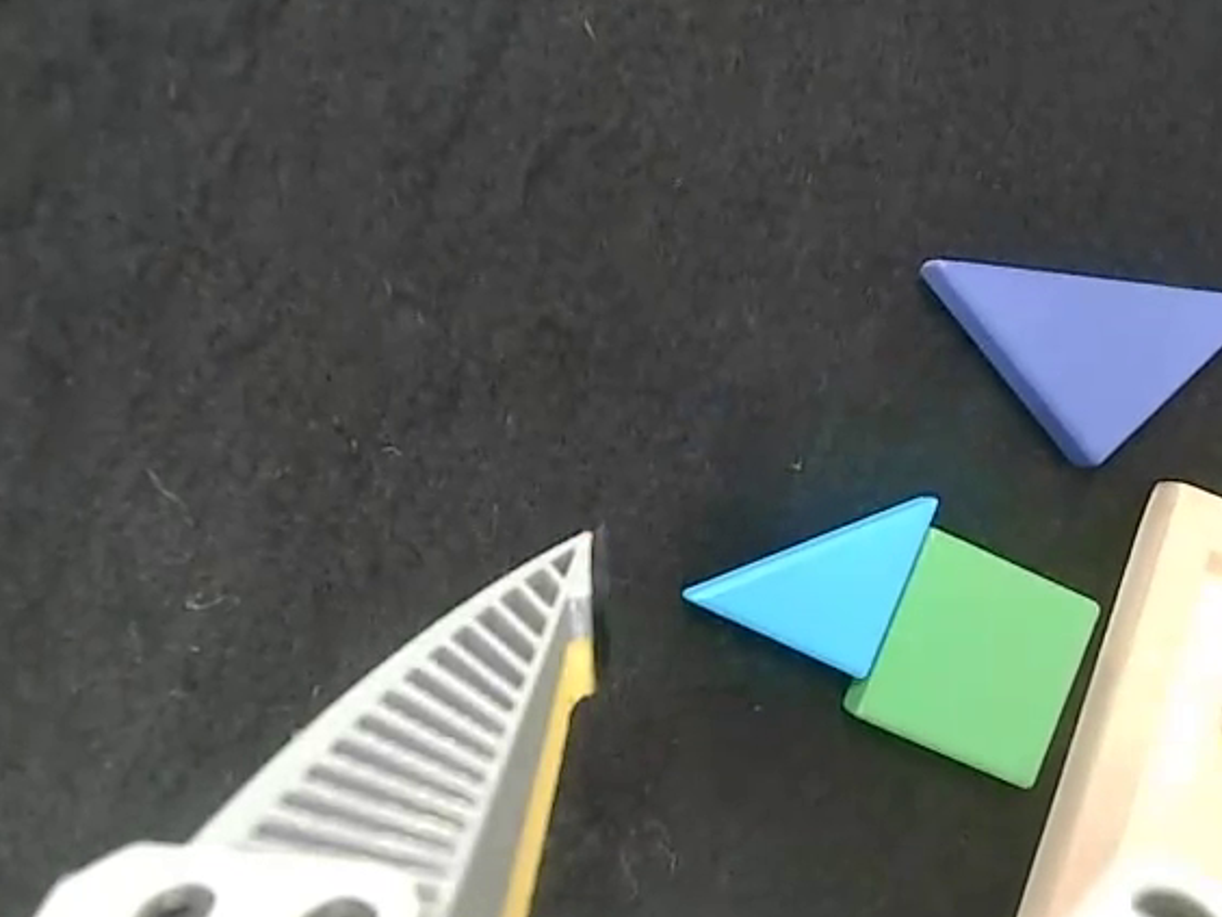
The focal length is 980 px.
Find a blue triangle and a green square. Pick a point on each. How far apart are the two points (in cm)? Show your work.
Blue triangle: pixel (1093, 350), depth: about 17.5 cm
Green square: pixel (976, 664), depth: about 16.8 cm
Gap across the image: about 5.9 cm
Depth gap = 17.5 - 16.8 = 0.7 cm
Distance = sqrt(gap across the image^2 + depth gap^2) = sqrt(5.9^2 + 0.7^2) = 5.9 cm
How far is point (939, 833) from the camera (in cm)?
17.5
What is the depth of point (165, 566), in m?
0.16
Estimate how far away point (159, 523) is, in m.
0.16
